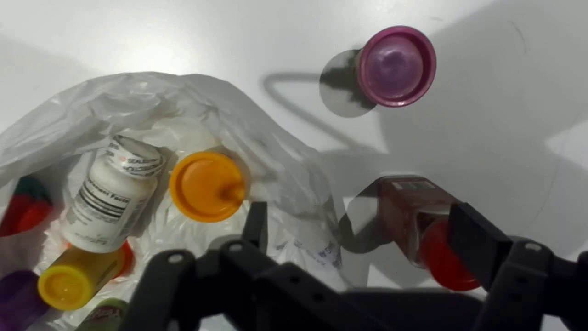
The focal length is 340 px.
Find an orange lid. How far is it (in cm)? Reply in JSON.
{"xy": [207, 185], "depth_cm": 23.4}
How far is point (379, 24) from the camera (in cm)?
25.9
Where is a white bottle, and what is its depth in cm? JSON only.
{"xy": [119, 185], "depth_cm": 23.7}
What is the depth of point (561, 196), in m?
0.311
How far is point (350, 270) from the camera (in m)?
0.321
